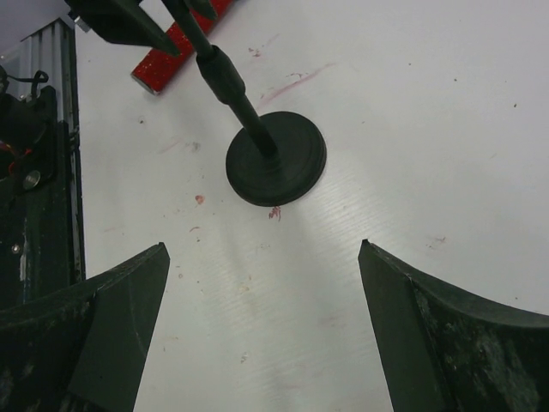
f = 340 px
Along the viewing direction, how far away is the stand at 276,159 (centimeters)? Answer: Approx. 34.6 centimetres.
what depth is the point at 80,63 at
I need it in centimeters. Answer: Approx. 56.4 centimetres.
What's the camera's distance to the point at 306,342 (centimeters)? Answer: Approx. 28.3 centimetres.
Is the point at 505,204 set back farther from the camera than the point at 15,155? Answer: No.
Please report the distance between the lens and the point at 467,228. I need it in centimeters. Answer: Approx. 27.9 centimetres.
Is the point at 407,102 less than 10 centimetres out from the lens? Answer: No.
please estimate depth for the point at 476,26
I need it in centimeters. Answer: Approx. 35.3 centimetres.
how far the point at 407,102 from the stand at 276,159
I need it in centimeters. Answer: Approx. 14.6 centimetres.
